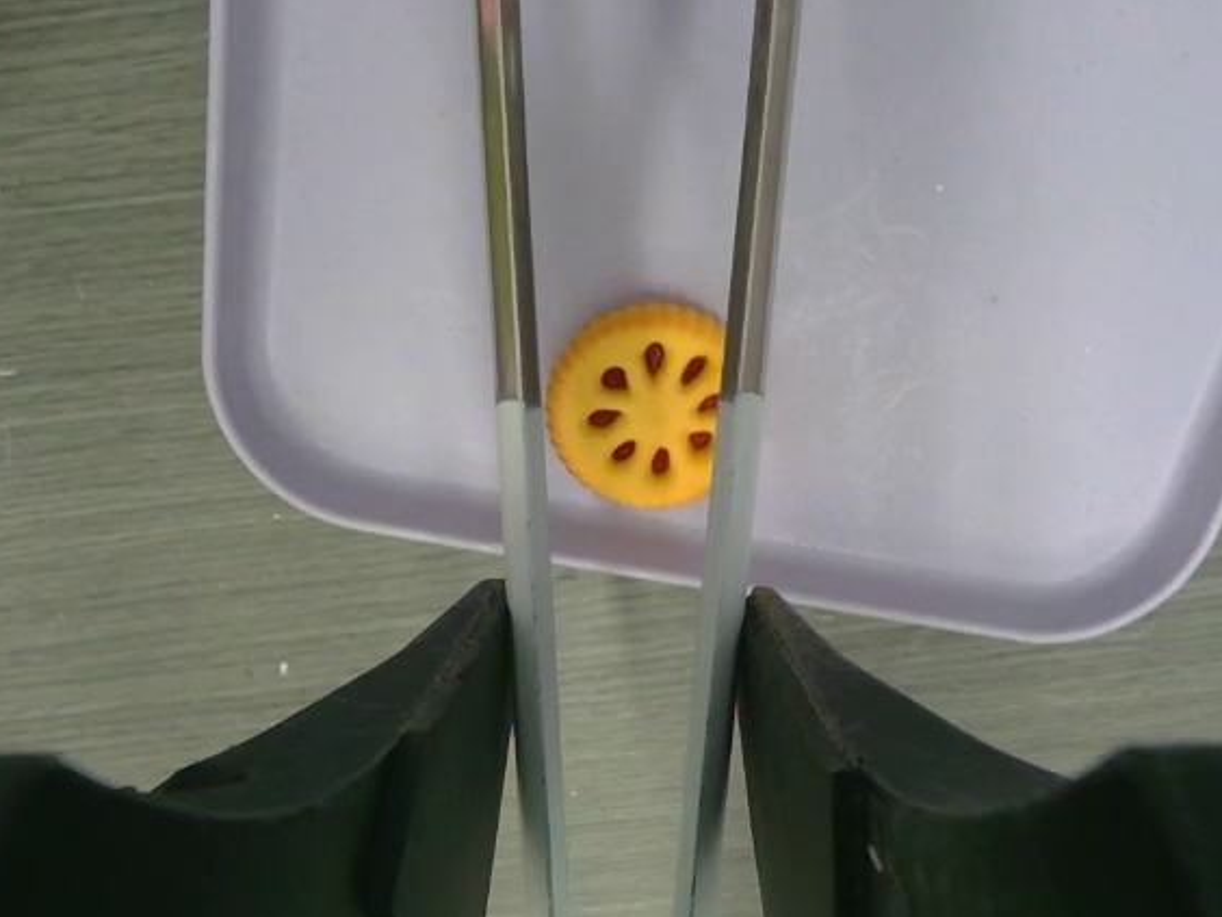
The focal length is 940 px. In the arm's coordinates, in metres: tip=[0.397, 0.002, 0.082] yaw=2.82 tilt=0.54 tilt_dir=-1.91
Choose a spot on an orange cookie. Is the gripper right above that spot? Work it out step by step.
Orange cookie: pixel (635, 380)
Where the gripper would land: (622, 483)
Error right in the picture ≈ 0.004 m
Error up in the picture ≈ 0.023 m
Picture right, in the arm's axes = (cos(yaw), sin(yaw)) = (cos(2.82), sin(2.82)) = (-0.949, 0.316)
Picture up, in the arm's axes = (-sin(yaw), cos(yaw)) = (-0.316, -0.949)
Move = error right × picture right + error up × picture up = 0.004 × (-0.949, 0.316) + 0.023 × (-0.316, -0.949) = (-0.011, -0.021) m
Goal = tip + move = (0.397, 0.002) + (-0.011, -0.021) = (0.386, -0.019) m
Length of the move = √((-0.011)² + (-0.021)²) = 0.024 m
Lined up (within 0.02 m)? 0.024 ≥ 0.02, so no
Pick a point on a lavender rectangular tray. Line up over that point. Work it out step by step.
Lavender rectangular tray: pixel (1101, 131)
Where the gripper would land: (622, 483)
Error right in the picture ≈ 0.097 m
Error up in the picture ≈ 0.073 m
Picture right, in the arm's axes = (cos(yaw), sin(yaw)) = (cos(2.82), sin(2.82)) = (-0.949, 0.316)
Picture up, in the arm's axes = (-sin(yaw), cos(yaw)) = (-0.316, -0.949)
Move = error right × picture right + error up × picture up = 0.097 × (-0.949, 0.316) + 0.073 × (-0.316, -0.949) = (-0.115, -0.039) m
Goal = tip + move = (0.397, 0.002) + (-0.115, -0.039) = (0.282, -0.037) m
Length of the move = √((-0.115)² + (-0.039)²) = 0.121 m
Lined up to begin with (within 0.02 m)? 0.121 ≥ 0.02, so no
